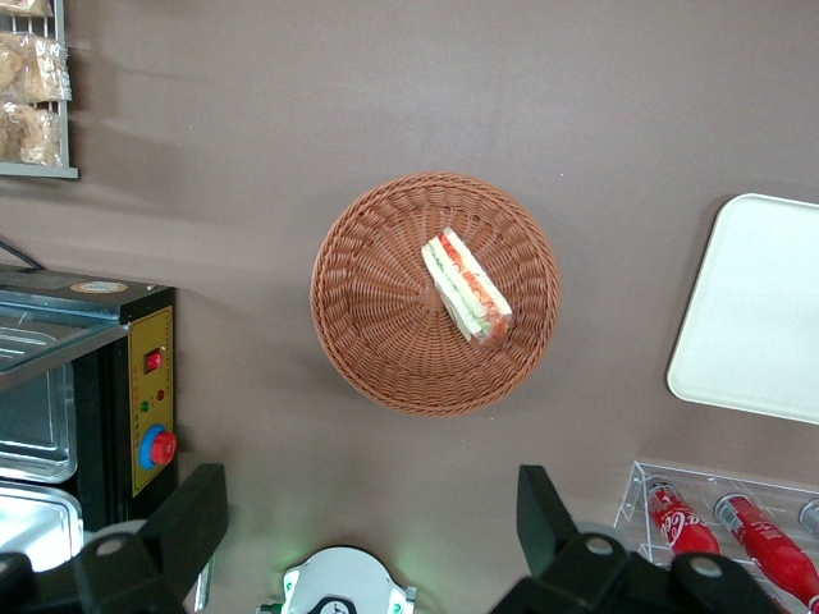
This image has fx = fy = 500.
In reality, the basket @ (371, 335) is 0.29 m wide.
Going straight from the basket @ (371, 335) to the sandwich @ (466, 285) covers 0.16 m.
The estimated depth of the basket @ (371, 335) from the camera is 0.65 m.
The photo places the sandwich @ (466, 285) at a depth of 0.54 m.
